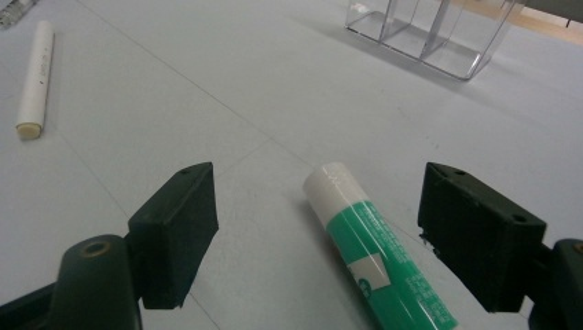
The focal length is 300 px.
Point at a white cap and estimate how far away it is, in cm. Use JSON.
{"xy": [333, 189], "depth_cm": 14.1}
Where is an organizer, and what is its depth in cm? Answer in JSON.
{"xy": [448, 32], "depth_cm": 24.1}
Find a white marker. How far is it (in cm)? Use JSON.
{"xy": [33, 103], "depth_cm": 19.2}
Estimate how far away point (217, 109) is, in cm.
21.1
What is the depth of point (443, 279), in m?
0.14
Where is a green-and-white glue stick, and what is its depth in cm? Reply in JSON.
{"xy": [410, 308], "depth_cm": 11.0}
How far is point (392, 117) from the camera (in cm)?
21.3
